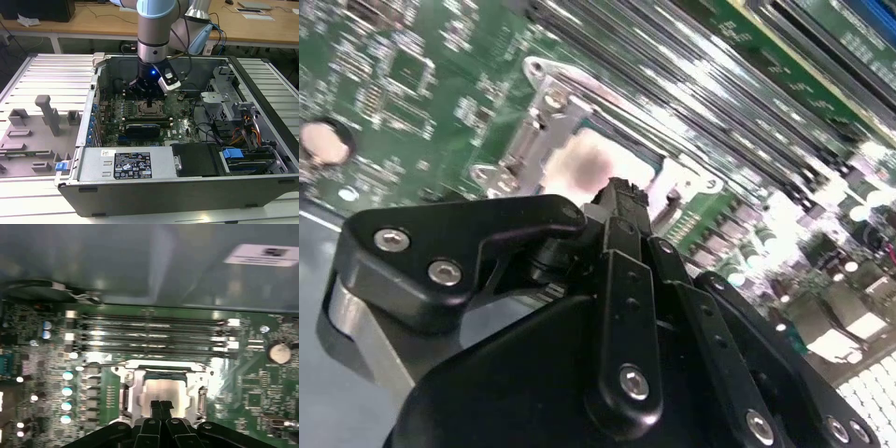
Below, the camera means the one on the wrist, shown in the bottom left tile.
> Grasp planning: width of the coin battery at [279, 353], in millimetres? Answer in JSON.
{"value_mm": 23}
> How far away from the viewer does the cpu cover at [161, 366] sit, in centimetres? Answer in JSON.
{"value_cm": 18.1}
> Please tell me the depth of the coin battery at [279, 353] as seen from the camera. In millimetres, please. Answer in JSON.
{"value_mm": 181}
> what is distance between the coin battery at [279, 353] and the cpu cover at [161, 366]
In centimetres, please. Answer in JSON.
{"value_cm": 11.7}
